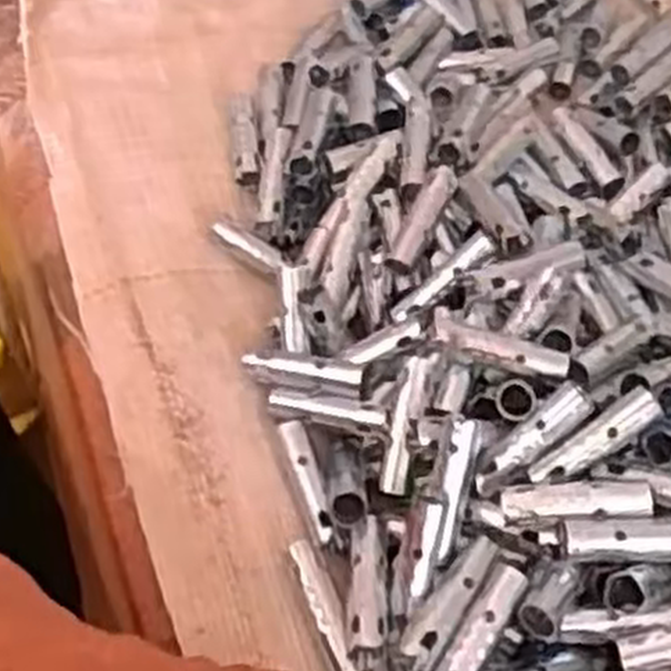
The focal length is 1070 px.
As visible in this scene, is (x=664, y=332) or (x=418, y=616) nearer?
(x=418, y=616)

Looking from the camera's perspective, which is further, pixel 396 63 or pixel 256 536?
pixel 396 63

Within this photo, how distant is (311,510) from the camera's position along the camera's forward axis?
32.1 cm

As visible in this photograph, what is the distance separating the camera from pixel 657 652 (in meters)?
0.284

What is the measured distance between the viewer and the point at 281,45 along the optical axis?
1.453 ft

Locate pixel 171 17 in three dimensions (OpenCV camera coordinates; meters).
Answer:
(-0.068, -0.133, 0.438)

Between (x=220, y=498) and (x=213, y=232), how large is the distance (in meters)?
0.102

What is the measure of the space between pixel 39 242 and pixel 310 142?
4.16 inches

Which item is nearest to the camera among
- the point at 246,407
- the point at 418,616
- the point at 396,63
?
the point at 418,616

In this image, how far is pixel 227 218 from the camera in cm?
38.3

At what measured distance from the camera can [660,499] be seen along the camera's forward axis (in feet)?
0.990

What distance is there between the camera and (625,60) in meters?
0.431

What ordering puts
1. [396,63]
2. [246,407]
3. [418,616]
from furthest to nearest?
[396,63] → [246,407] → [418,616]

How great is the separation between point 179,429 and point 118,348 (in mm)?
37

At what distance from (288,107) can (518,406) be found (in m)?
0.157

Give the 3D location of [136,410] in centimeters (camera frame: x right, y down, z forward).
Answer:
(-6.1, 2.2, 33.7)

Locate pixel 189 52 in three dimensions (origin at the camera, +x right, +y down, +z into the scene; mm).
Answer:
(-59, -115, 428)

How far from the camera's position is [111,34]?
431 millimetres

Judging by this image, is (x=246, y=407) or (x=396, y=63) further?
(x=396, y=63)

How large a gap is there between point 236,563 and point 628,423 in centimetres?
11.7

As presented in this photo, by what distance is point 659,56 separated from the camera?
0.433m

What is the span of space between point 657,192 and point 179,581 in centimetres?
22.1

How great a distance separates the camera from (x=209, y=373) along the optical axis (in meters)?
0.345
